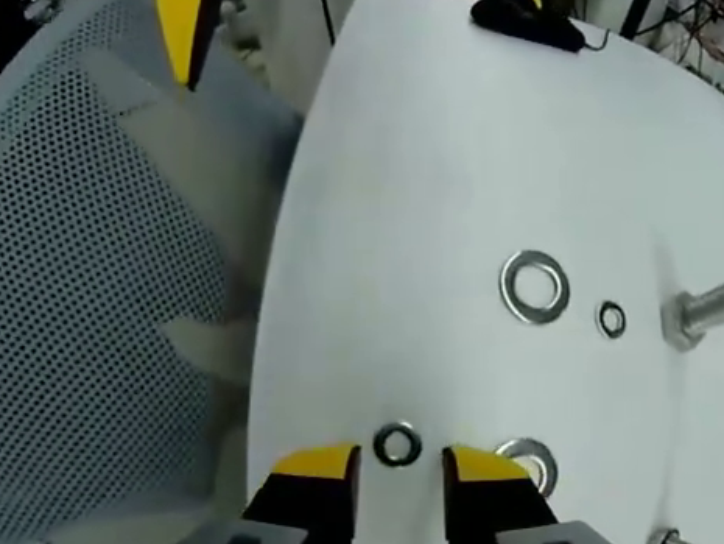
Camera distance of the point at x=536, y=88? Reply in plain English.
About 191 millimeters.

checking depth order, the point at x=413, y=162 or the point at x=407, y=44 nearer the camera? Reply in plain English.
The point at x=413, y=162.

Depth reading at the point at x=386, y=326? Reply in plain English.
It's about 138 millimeters away.

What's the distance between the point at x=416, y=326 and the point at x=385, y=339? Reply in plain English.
The distance is about 14 millimeters.

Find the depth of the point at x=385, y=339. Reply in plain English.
Estimated at 136 millimeters.

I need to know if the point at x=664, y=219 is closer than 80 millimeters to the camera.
No.

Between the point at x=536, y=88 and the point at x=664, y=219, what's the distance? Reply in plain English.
That's roughly 128 millimeters.

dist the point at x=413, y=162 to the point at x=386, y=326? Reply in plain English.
Estimated: 89 millimeters.

